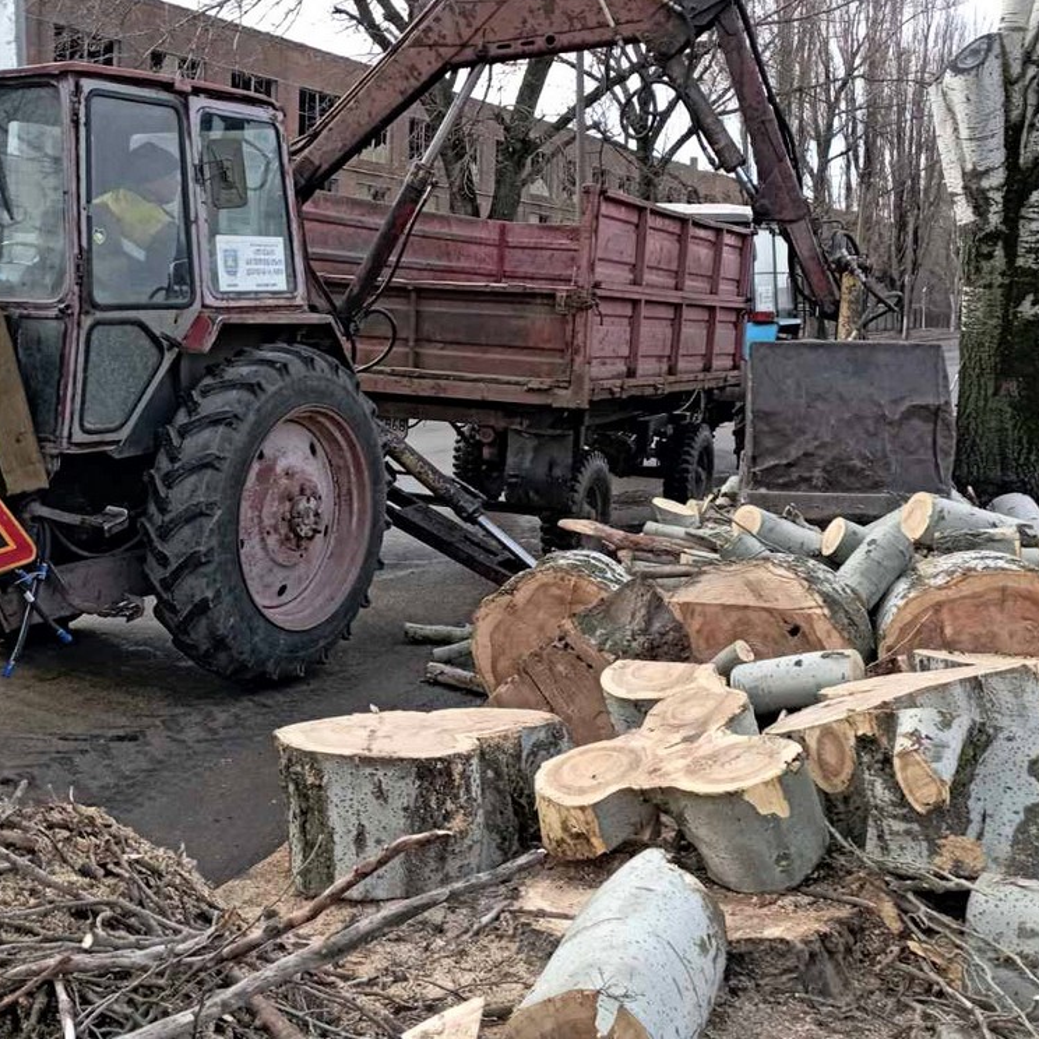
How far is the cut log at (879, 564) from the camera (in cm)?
508.2
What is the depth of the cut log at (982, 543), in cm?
528.1
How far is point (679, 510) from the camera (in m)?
6.863
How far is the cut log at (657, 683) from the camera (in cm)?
397.9
